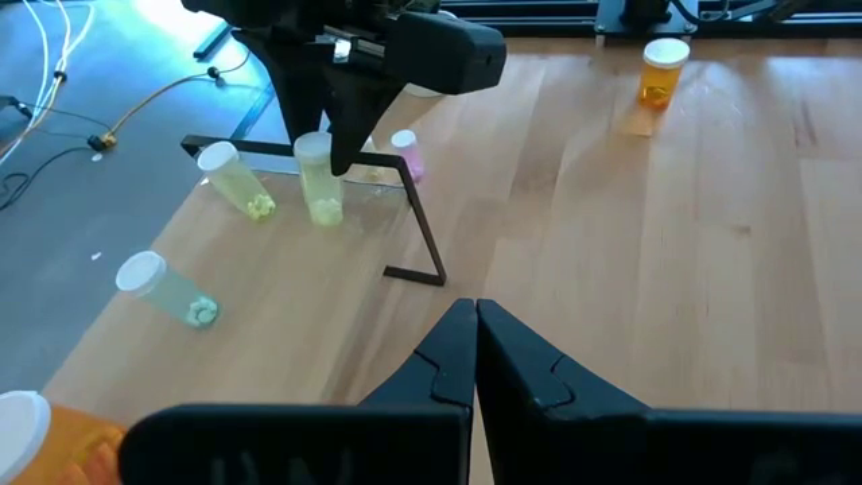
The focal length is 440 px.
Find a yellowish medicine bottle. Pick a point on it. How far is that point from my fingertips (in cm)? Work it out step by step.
Where the fingertips would meet: pixel (475, 322), depth ≈ 11.0 cm
Yellowish medicine bottle: pixel (666, 53), depth ≈ 47.5 cm
Ahead = object depth − fingertip depth = 47.5 − 11.0 = 36.5 cm
Right of the fingertips ≈ 24.4 cm
Down from the fingertips ≈ -23.1 cm
Distance = √(ahead² + right² + down²) = √(36.5² + 24.4² + (-23.1)²) = 49.6 cm
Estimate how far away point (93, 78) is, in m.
2.666
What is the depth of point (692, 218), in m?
0.432
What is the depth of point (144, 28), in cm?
292.8
